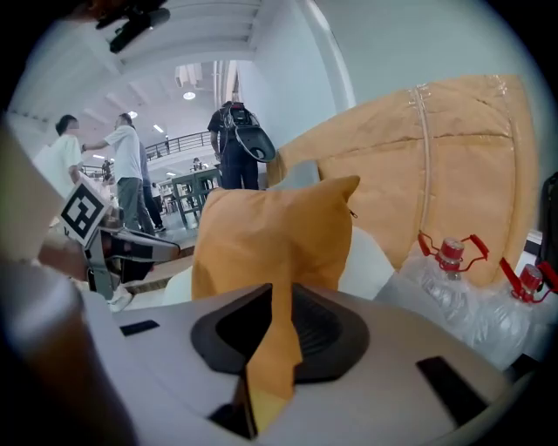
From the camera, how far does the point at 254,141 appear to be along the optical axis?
1145mm

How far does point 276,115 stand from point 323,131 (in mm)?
801

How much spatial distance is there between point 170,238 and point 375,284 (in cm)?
205.9

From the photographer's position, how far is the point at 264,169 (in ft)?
5.794

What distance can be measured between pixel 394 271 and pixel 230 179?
4.624 feet

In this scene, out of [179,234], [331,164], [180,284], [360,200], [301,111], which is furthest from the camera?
[179,234]

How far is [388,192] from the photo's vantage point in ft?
1.521

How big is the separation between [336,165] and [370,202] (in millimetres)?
280

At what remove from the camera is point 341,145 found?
61.8 cm

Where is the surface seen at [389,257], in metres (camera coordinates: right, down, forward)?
(0.526, 0.183, 0.509)

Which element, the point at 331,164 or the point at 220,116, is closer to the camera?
the point at 331,164

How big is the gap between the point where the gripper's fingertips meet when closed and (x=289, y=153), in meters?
1.198

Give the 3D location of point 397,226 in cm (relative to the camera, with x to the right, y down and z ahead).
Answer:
(50.6, 3.0, 45.4)

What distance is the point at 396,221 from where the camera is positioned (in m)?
0.455

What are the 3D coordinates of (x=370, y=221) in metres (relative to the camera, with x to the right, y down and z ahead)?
(0.454, 0.013, 0.575)

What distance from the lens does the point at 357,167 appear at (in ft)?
1.890

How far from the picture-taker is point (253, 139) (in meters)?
1.143

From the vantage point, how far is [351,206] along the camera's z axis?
66.8cm

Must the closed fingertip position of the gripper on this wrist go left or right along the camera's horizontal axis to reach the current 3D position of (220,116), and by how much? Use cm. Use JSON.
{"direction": "left", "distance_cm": 64.6}

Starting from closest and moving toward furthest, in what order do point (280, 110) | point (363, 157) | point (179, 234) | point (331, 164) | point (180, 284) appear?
point (180, 284) → point (363, 157) → point (331, 164) → point (280, 110) → point (179, 234)

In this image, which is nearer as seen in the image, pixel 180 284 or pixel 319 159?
pixel 180 284

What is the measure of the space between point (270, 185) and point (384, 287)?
1597 mm

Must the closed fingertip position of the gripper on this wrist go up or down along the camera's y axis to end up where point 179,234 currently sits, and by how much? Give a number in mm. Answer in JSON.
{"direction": "down", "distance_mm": 160}

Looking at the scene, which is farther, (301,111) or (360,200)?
(301,111)

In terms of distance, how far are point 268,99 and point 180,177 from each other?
168.6 centimetres

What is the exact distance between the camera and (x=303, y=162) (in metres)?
0.882

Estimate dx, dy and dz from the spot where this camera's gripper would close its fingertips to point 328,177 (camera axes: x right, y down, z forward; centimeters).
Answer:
(31.2, -31.6, 66.7)
